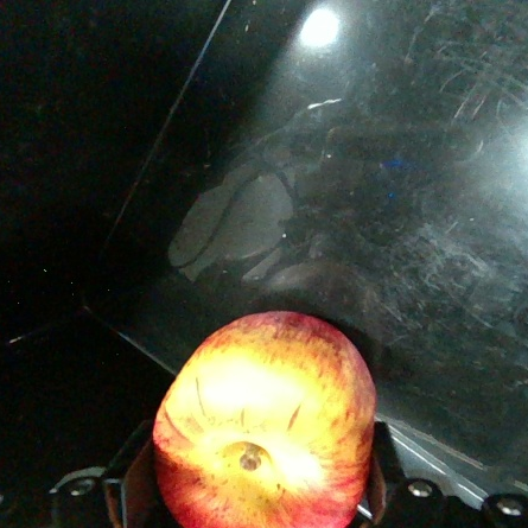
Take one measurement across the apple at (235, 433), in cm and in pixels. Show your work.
True span ≈ 6.4 cm
Edge pixels: (154, 426), (371, 446)
Span in pixels = √((371 − 154)² + (446 − 426)²) = 218 px
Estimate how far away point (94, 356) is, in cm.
18.7
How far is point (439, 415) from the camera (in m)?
0.176
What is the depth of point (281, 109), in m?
0.160
